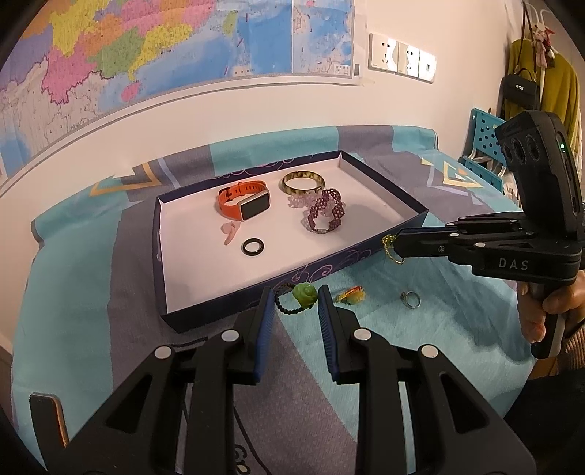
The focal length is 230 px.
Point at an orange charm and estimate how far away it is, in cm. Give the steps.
Position in the image: (352, 294)
Edges: (340, 302), (364, 290)
Span in pixels = √((364 − 340)² + (302 − 290)²) = 27 px
True span ≈ 2.3 cm
Depth = focal length × true span / span in pixels = 230 × 2.3 / 27 = 19.6 cm
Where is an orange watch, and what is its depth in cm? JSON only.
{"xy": [244, 201], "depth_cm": 24.9}
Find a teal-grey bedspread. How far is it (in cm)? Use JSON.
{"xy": [464, 341], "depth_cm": 14.7}
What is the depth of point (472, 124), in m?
0.605
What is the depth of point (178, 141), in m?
0.322
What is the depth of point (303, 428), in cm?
11.1
